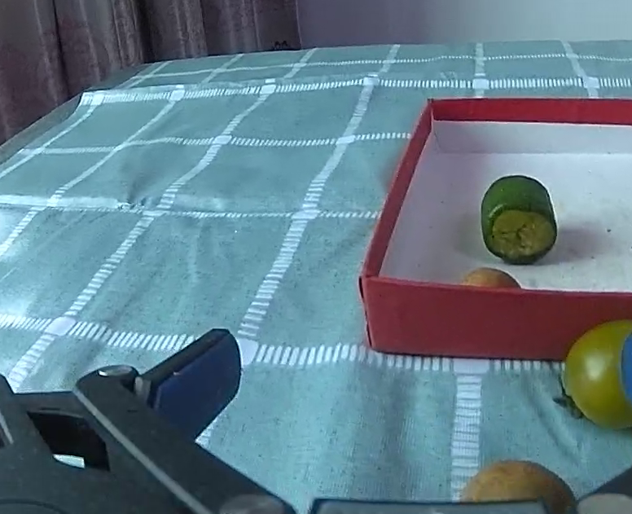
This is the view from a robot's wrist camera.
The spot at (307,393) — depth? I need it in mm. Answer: 213 millimeters.
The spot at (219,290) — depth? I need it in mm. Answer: 274 millimeters.
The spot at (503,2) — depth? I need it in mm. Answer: 1077 millimeters.
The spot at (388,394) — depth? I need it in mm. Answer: 206 millimeters.
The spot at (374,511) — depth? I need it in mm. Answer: 65 millimeters.
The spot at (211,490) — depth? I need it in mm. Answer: 71 millimeters.
